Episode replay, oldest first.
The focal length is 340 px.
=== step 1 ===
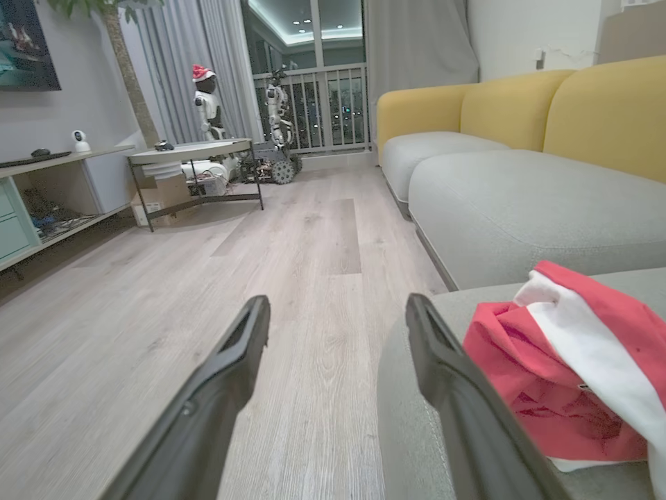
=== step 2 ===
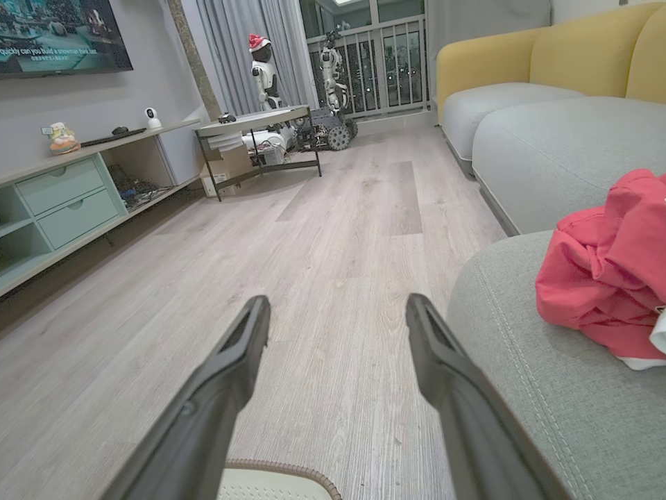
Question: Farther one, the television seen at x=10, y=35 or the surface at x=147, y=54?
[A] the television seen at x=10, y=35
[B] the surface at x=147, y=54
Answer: [B]

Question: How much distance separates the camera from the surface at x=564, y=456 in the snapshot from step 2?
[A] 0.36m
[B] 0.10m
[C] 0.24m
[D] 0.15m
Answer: [C]

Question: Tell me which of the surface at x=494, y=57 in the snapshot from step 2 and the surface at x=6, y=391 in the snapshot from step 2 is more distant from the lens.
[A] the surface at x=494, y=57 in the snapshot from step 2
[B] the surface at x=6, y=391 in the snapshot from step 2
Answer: [A]

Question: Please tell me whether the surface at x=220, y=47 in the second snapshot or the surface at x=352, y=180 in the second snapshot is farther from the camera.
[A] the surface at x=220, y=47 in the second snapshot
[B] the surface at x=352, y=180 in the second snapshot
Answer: [A]

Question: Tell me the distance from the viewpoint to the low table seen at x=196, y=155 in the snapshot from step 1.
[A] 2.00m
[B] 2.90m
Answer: [A]

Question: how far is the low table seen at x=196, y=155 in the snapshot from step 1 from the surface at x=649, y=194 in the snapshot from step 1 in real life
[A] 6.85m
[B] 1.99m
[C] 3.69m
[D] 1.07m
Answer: [B]

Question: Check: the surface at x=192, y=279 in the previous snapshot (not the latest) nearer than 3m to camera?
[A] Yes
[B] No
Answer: [A]

